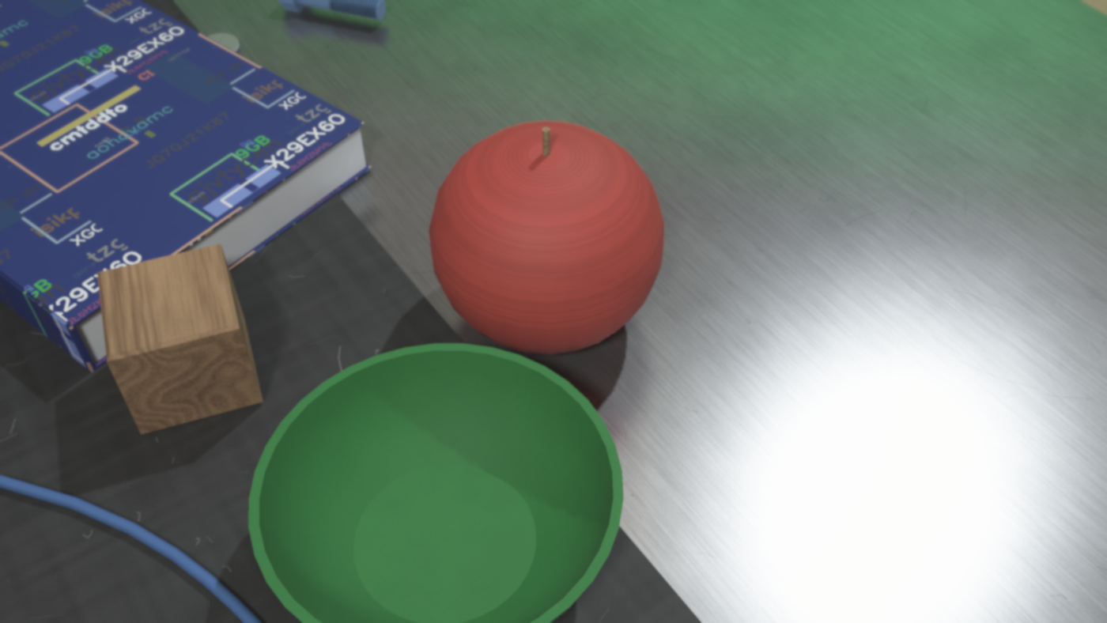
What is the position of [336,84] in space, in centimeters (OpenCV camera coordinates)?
(-10.2, -10.6, 51.7)

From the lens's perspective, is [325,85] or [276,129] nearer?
[276,129]

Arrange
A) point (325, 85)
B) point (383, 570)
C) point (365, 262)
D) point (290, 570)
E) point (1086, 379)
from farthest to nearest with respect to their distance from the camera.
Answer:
point (325, 85) > point (365, 262) > point (1086, 379) > point (383, 570) > point (290, 570)

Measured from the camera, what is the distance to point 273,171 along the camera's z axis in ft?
1.432

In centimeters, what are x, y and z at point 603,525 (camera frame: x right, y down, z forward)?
(1.5, 6.3, 32.3)

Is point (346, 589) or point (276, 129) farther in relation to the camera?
point (276, 129)

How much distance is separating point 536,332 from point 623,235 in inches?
1.72

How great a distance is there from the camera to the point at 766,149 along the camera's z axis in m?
0.485

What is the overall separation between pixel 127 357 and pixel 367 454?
0.269 ft

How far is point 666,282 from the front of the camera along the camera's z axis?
431 mm

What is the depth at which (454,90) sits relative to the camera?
1.686 ft

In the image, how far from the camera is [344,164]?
46.2 centimetres

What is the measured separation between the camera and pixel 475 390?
366mm

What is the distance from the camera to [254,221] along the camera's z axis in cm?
43.4

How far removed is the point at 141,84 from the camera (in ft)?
1.556

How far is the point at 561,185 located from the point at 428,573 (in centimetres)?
12.9

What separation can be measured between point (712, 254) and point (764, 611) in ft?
0.506
